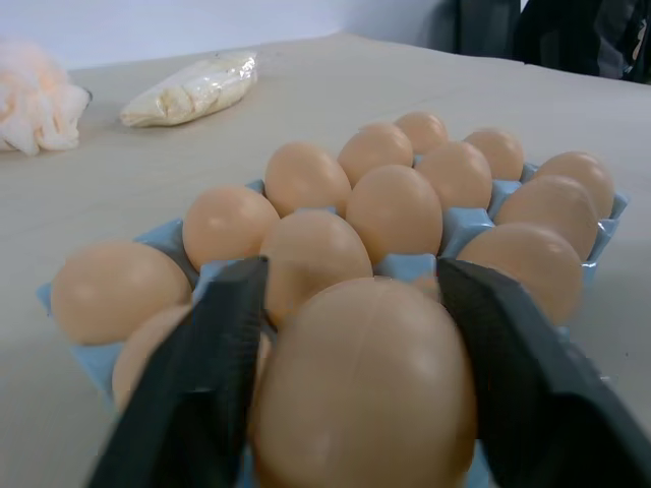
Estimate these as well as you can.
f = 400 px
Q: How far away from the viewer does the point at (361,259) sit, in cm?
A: 14.5 cm
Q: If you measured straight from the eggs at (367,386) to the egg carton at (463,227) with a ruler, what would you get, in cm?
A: 11.4 cm
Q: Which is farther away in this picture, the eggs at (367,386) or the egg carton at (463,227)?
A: the egg carton
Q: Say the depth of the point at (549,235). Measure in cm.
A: 14.1 cm
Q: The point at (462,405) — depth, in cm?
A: 7.0 cm
